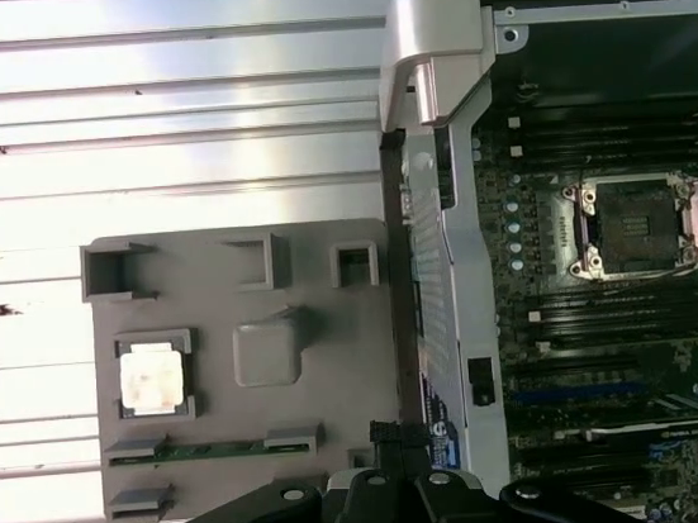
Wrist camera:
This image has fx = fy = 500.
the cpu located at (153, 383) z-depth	36 cm.
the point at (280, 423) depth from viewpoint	37 cm.
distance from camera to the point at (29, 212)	38 cm.
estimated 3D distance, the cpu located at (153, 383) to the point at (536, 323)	27 cm.
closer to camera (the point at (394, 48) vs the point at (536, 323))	The point at (394, 48).
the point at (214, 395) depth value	37 cm.
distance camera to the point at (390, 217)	36 cm.
